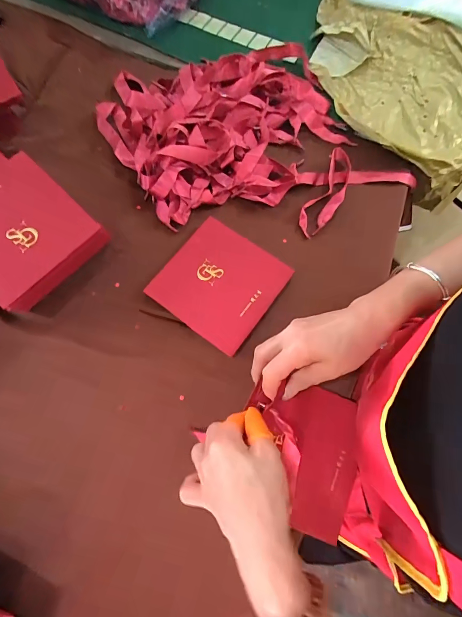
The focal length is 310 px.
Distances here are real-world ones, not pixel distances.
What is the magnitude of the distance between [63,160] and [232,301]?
0.35 metres

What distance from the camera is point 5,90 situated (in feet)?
1.48

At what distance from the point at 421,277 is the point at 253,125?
33.9 centimetres

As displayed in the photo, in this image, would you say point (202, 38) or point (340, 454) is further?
point (202, 38)

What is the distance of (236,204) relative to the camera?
0.45 metres

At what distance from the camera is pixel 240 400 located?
0.35 metres

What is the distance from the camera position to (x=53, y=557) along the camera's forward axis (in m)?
0.30

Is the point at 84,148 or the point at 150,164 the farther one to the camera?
the point at 84,148

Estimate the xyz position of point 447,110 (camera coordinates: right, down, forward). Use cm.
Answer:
(34.4, -31.4, 49.2)

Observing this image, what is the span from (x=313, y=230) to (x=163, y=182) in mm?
216

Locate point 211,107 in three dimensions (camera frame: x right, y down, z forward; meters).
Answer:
(-0.029, -0.304, 0.471)

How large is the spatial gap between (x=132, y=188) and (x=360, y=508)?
20.00 inches

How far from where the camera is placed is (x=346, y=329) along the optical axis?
26.9cm

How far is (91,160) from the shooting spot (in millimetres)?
476

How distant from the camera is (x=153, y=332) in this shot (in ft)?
1.28

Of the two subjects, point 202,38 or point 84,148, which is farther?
point 202,38

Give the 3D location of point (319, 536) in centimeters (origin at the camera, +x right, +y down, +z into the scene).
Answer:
(8.8, 22.7, 31.1)

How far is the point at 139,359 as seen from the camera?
0.38m

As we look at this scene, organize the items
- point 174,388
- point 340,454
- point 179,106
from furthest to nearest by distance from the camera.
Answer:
point 179,106 → point 174,388 → point 340,454

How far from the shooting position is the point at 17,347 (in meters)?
0.38

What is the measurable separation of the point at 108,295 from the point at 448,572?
39.7 cm

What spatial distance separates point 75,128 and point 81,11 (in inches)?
10.60

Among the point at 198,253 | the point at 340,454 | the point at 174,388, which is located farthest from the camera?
the point at 198,253
